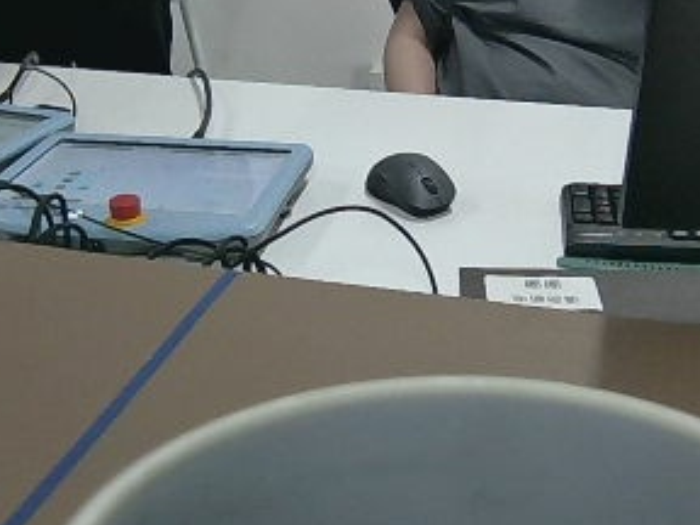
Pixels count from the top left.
The spot at (407, 443) is at a depth of 146 millimeters.
The spot at (565, 217) and the spot at (630, 436) differ in depth, and the closer of them is the spot at (630, 436).
From the viewpoint of this photo, the spot at (657, 49) is 680 millimeters away.
The Euclidean distance from the spot at (25, 205) to the spot at (657, 49) measures 623 millimeters.
The distance from the camera to the spot at (409, 195) is 1090 millimeters.
As far as I can tell, the spot at (25, 205) is 1054 millimeters from the camera.
The distance from the camera to the spot at (113, 202) is 1005 millimeters.
